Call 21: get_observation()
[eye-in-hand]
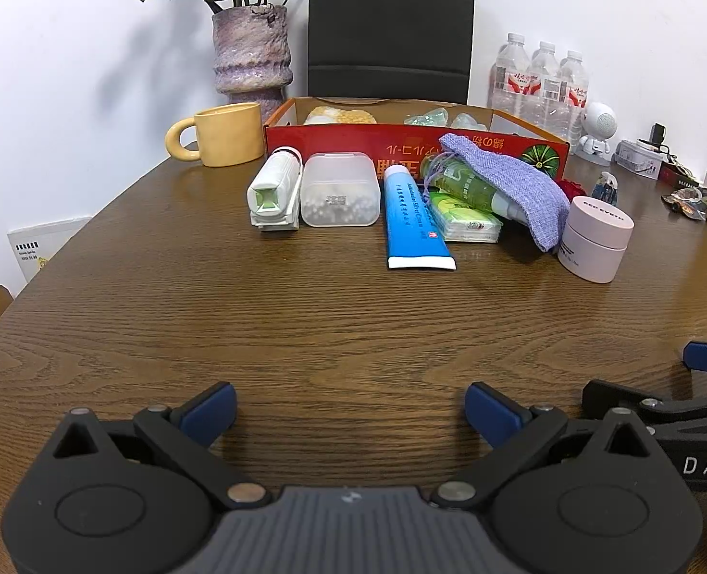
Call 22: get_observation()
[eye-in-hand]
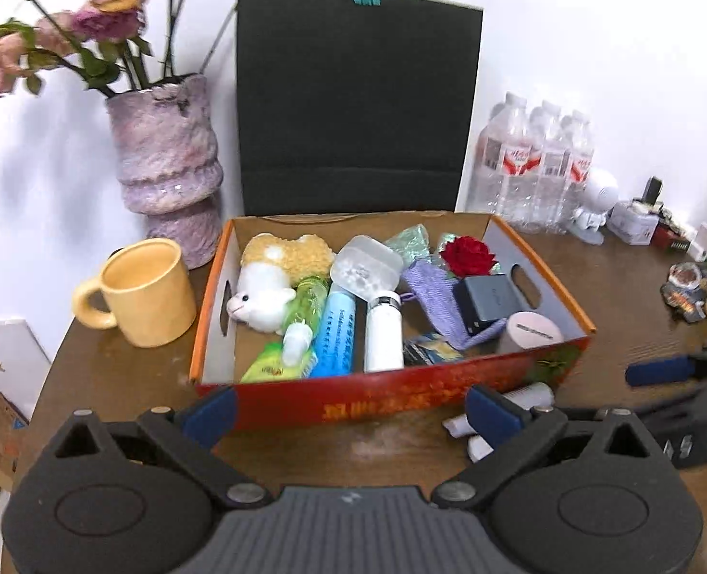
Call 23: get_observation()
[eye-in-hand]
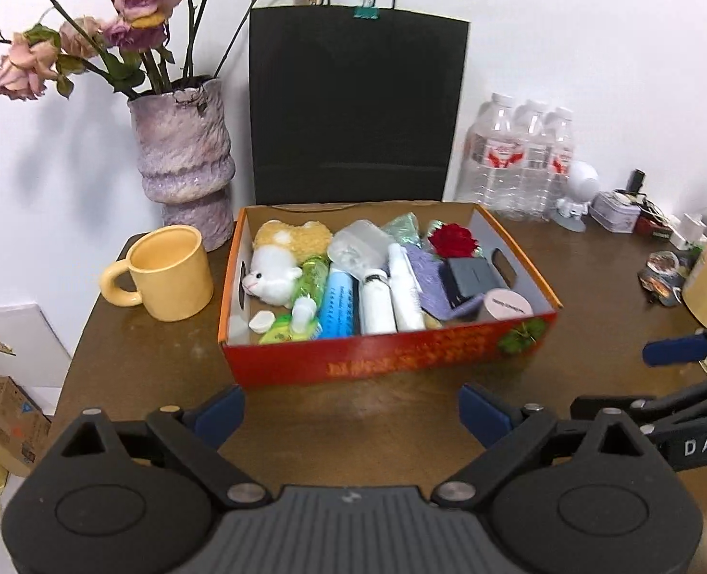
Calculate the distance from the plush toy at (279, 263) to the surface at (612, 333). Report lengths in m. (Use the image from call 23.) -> 0.440 m
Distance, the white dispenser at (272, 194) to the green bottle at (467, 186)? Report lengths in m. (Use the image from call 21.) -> 0.156 m
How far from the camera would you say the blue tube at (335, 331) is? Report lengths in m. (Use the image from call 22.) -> 0.321 m
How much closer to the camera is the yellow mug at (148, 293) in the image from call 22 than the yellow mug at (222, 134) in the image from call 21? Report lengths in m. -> 0.124 m
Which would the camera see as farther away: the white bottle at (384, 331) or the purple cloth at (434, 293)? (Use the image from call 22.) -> the purple cloth
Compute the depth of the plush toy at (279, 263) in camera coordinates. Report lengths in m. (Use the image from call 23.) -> 0.387 m
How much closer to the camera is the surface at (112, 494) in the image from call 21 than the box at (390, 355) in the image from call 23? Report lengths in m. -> 0.264 m
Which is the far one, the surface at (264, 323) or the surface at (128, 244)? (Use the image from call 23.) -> the surface at (128, 244)
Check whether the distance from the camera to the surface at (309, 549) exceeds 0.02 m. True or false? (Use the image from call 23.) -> true
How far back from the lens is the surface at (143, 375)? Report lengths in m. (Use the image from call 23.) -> 0.320 m
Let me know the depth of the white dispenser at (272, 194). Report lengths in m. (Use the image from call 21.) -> 0.234 m
